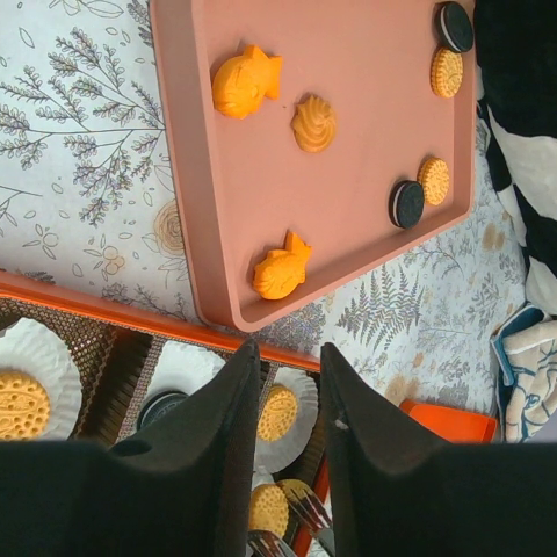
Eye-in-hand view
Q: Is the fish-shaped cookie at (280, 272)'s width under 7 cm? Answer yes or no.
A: yes
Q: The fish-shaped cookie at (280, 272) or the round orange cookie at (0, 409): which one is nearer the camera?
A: the round orange cookie
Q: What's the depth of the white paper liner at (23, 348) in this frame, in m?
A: about 0.28 m
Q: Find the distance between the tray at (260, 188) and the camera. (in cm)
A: about 36 cm
